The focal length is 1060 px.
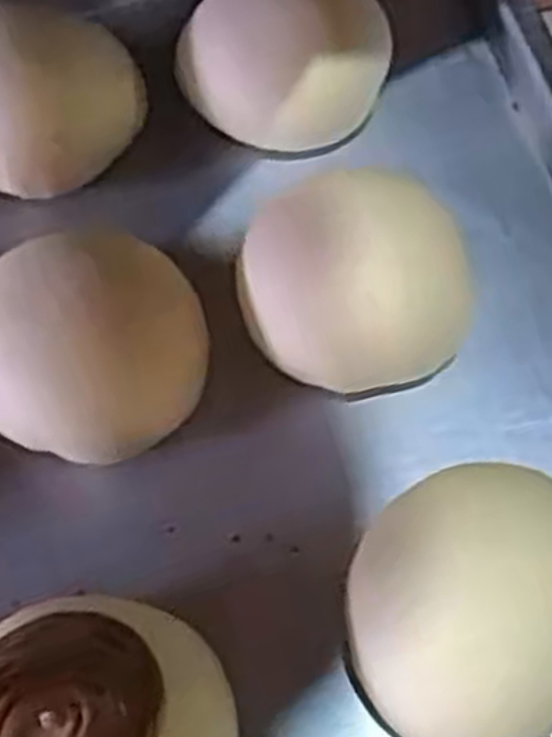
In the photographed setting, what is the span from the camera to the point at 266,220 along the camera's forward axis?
0.418 m

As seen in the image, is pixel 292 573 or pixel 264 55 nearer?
pixel 292 573

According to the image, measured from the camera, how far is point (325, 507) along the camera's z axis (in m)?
0.412

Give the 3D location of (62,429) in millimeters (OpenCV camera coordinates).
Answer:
(-80, 23, 408)

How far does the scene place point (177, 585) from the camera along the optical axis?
1.345 feet

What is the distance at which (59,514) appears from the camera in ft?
1.465

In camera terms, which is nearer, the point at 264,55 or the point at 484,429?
the point at 484,429

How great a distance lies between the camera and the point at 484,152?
0.483 meters

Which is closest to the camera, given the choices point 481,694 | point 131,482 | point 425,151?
point 481,694

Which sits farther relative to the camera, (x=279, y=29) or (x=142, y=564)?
(x=279, y=29)

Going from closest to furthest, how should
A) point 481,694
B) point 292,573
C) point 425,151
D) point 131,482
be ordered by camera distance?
point 481,694
point 292,573
point 131,482
point 425,151

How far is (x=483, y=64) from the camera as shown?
500 mm

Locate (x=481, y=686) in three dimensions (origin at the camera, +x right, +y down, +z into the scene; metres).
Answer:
(0.066, 0.103, 0.336)

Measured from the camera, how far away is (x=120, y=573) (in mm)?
421

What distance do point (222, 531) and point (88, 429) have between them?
0.211 ft

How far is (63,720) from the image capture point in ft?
1.074

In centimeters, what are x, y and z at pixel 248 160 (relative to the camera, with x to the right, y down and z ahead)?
(-1.2, -9.4, 49.0)

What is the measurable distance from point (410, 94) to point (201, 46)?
0.102m

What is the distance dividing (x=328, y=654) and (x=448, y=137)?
0.805 ft

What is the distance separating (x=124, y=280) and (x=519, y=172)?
0.597ft

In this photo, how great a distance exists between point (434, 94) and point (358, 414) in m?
0.172

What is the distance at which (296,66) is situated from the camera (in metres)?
0.458

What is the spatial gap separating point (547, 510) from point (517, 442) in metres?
0.057
